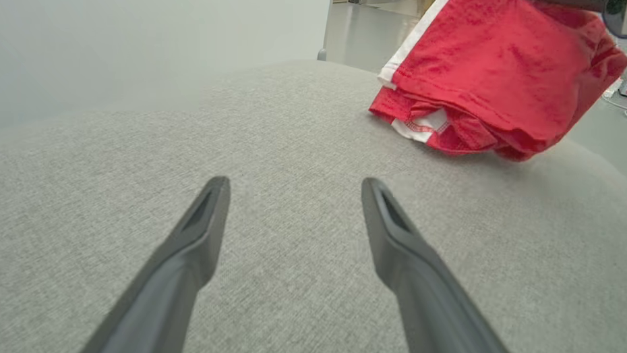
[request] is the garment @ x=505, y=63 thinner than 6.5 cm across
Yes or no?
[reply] No
